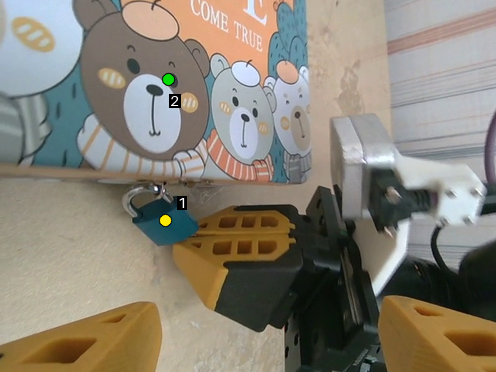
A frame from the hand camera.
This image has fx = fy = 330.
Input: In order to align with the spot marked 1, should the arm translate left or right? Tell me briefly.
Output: I'd say left.
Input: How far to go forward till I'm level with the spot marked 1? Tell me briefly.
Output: Roughly 67 millimeters.
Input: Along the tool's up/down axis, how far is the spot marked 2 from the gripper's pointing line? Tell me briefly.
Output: Looks like 58 millimeters up.
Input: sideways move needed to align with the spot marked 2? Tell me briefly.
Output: About 37 millimeters to the left, I think.
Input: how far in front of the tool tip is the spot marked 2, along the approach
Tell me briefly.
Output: Approx. 54 millimeters.
